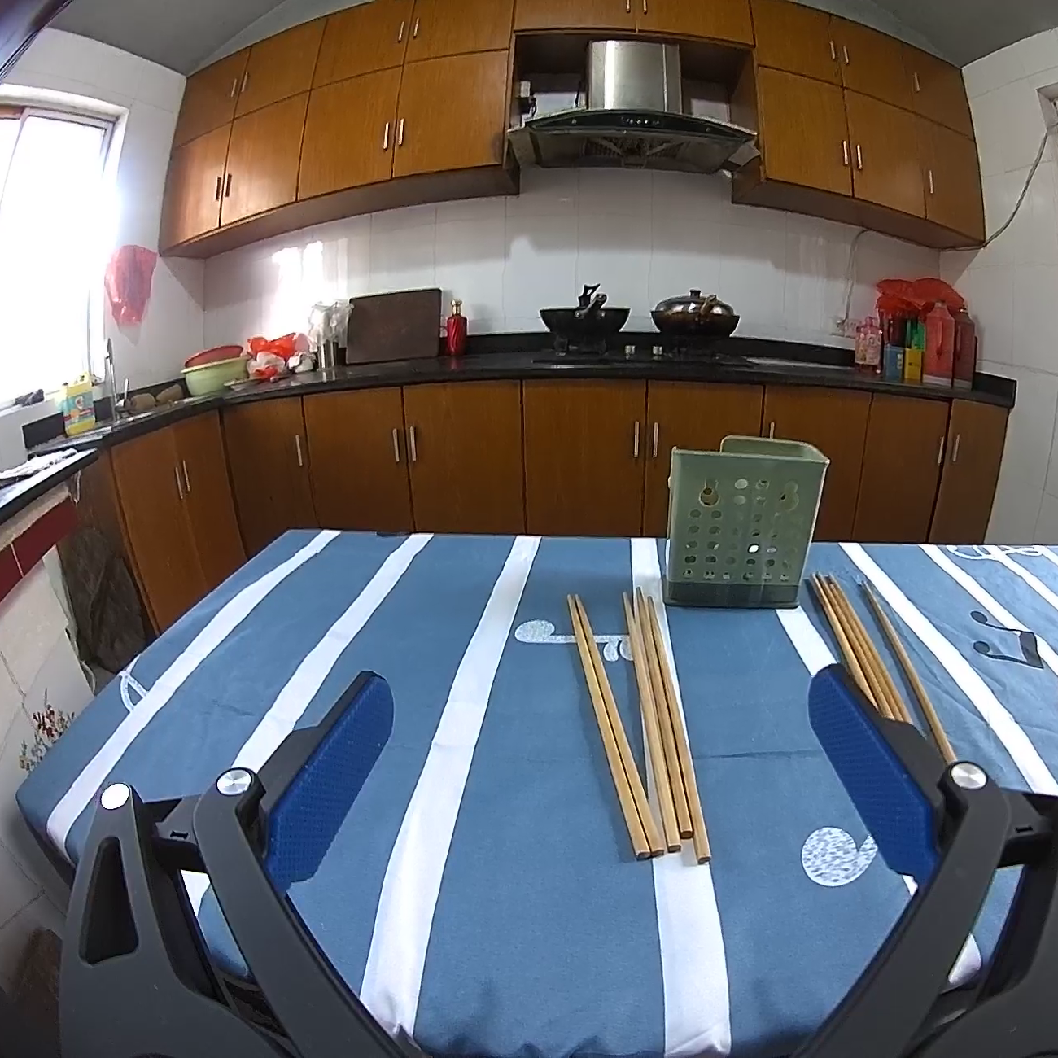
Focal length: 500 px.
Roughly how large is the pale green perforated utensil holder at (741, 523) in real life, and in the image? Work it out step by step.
True span ≈ 15.5 cm
Opposite edges: (741, 606), (751, 437)
Span in the image = √((751 − 741)² + (606 − 437)²) = 169 px
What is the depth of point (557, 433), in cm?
151.1
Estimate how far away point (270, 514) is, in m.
1.551
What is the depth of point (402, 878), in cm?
18.7
